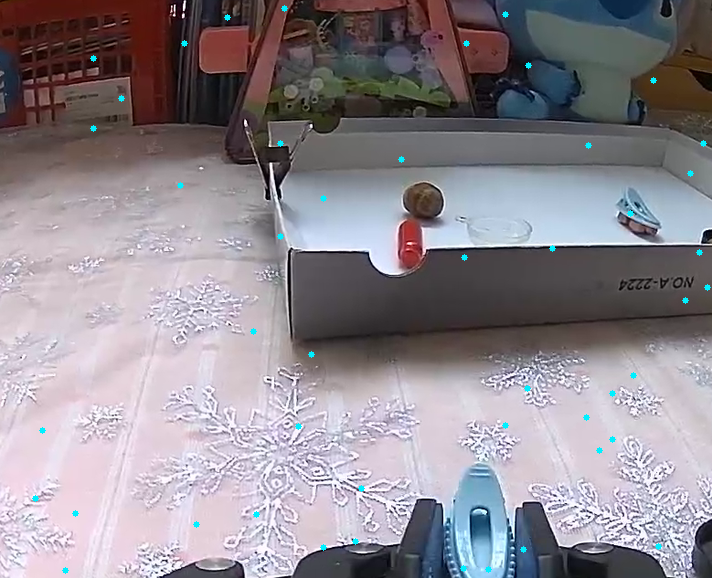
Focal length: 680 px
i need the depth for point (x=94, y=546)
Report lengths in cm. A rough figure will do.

about 16 centimeters

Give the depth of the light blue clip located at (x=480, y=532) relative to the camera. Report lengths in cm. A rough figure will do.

about 15 centimeters

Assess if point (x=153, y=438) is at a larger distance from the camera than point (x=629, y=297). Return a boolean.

false

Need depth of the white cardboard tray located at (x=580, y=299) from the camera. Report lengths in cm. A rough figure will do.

about 26 centimeters

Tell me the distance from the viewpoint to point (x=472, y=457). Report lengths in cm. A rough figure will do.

about 20 centimeters

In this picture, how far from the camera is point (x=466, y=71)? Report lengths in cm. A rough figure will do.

about 48 centimeters

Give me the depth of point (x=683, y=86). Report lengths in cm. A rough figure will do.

about 58 centimeters

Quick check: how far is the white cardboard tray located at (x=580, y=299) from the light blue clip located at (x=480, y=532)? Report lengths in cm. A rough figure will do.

about 14 centimeters

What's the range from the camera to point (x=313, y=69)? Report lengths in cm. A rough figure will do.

about 47 centimeters

